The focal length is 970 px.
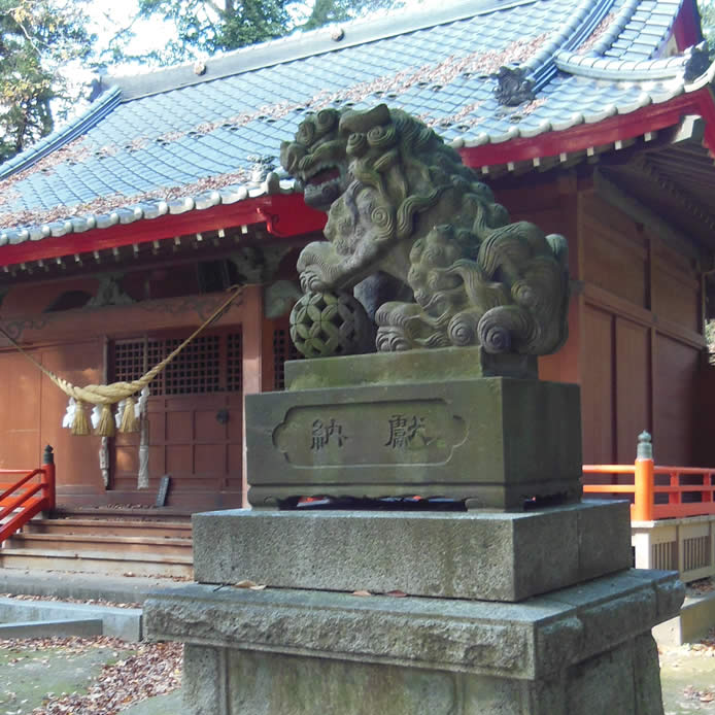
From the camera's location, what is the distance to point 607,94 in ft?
26.7

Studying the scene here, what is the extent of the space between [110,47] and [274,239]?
15.5m

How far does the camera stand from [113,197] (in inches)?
411

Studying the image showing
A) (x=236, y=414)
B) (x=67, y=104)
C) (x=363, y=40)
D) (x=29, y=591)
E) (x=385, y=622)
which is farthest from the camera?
(x=67, y=104)

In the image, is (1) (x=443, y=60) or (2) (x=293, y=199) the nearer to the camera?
(2) (x=293, y=199)

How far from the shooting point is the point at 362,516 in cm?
315

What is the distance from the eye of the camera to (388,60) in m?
13.2

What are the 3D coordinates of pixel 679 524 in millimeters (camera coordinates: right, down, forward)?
(2829, 1467, 8615)

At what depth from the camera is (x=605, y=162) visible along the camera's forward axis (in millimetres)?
8145

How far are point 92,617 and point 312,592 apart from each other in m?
5.95

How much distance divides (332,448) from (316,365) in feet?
1.06

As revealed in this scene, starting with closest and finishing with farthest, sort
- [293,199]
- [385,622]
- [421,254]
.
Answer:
[385,622], [421,254], [293,199]

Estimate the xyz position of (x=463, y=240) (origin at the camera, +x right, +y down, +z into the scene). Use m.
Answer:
(0.38, -0.42, 3.45)

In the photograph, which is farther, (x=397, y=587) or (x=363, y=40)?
(x=363, y=40)

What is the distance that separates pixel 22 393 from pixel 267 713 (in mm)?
10971

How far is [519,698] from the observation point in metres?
2.79

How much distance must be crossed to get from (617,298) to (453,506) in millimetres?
6919

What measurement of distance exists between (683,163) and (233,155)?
5.18m

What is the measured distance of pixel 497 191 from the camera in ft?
29.5

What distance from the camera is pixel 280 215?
8236 mm

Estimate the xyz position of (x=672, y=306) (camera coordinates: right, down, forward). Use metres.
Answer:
(3.85, -0.63, 11.89)

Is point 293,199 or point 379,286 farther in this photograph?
point 293,199

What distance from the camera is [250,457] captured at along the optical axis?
11.5ft
